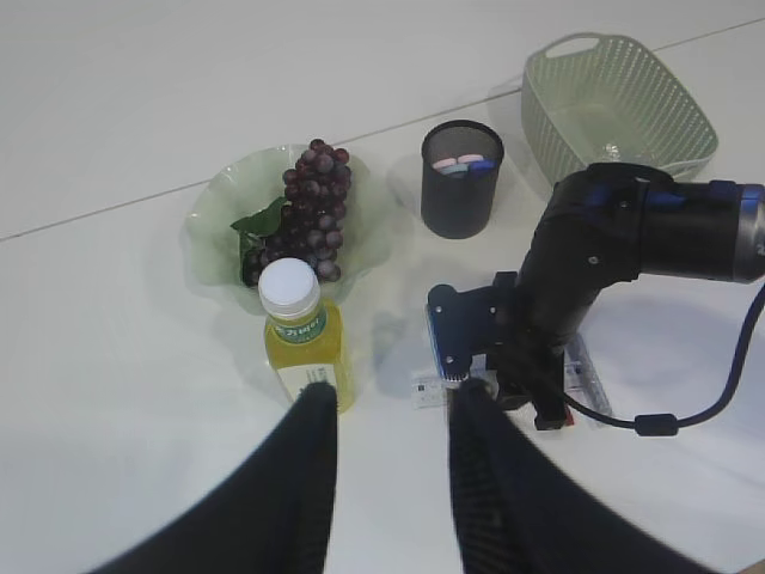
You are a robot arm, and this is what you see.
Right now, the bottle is 0.32 m from the gripper tips.
